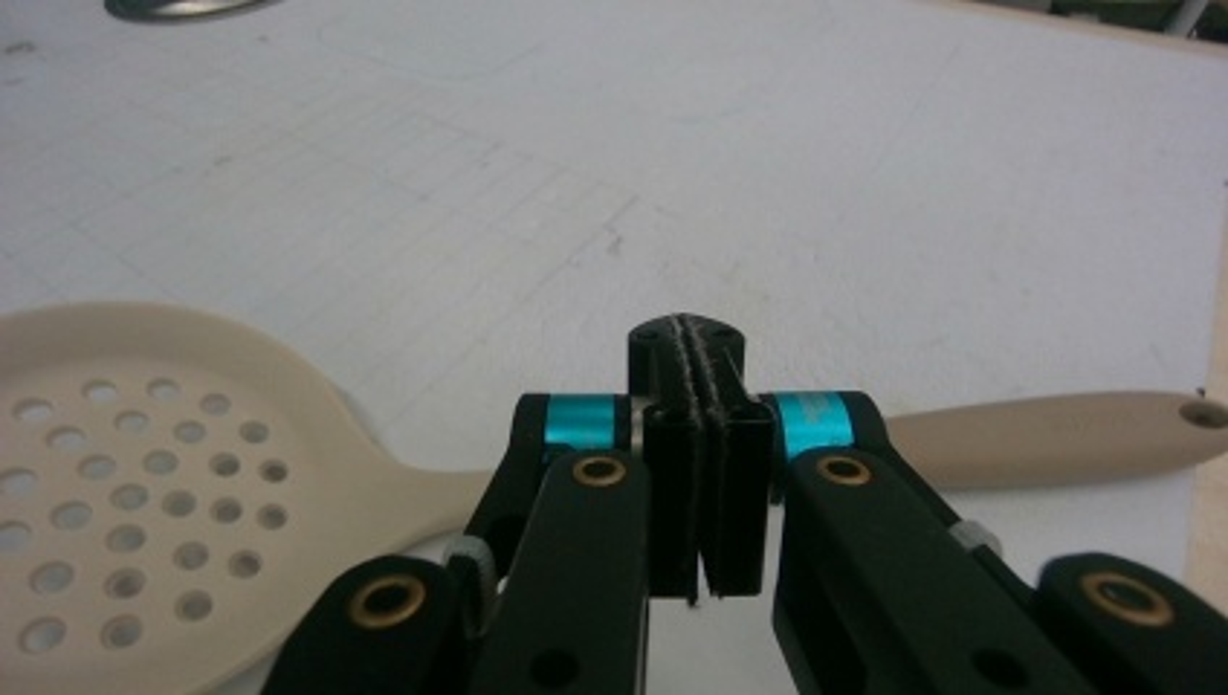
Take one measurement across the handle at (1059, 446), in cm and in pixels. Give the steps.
Real span ≈ 2.2 cm
Endpoints: (1055, 398), (1063, 485)
Apparent span = √((1063 - 1055)² + (485 - 398)²) = 87 px
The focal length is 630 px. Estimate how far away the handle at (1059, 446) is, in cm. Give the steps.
Distance = focal length · real span / apparent span = 630 · 2.2 / 87 = 15.9 cm
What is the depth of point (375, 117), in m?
0.316
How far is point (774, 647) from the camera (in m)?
0.145
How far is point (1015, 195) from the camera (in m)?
0.251
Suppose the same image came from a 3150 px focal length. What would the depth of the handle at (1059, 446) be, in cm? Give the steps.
Distance = focal length · real span / apparent span = 3150 · 2.2 / 87 = 79.7 cm
